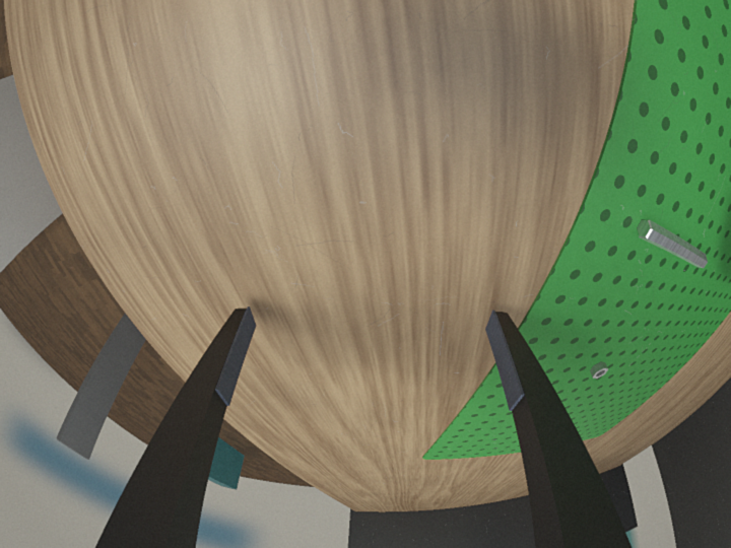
**Question:** How far is point 503,232 away from the nut at pixel 598,369, in inches?
**Answer:** 5

**Question:** What's the as-the-crow-flies distance from point 426,229 to point 425,468, in inches?
**Answer:** 11

**Question:** Out of the nut at pixel 598,369 and point 63,334, which one is the farther away?
**Answer:** point 63,334

**Question:** the camera and point 503,232 less than 1.6 inches apart?
**Answer:** nope

